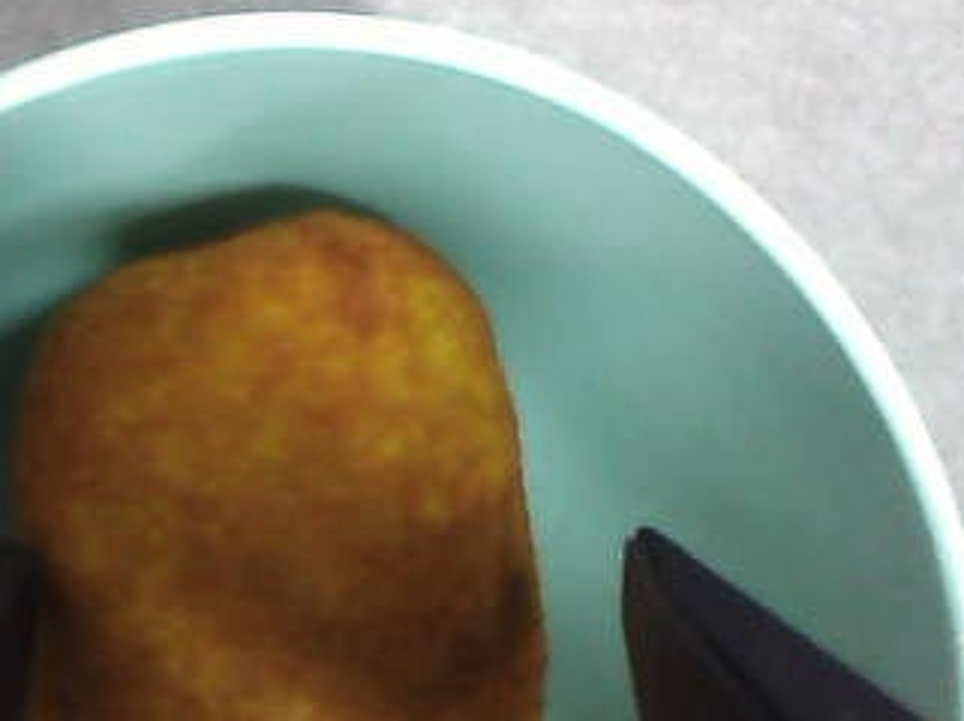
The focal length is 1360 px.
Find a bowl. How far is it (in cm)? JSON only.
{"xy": [791, 398], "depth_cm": 13.2}
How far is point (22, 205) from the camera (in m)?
0.13
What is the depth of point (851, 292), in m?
0.18
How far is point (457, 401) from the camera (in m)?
0.13
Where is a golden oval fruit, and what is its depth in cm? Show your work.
Position in the image: (274, 560)
Opposite edges: (45, 576), (535, 565)
Apparent size = sqrt((535 - 45)^2 + (576 - 565)^2) = 490 px
True size ≈ 4.6 cm
Depth = focal length * true size / apparent size = 1360 * 4.6 / 490 = 12.8 cm
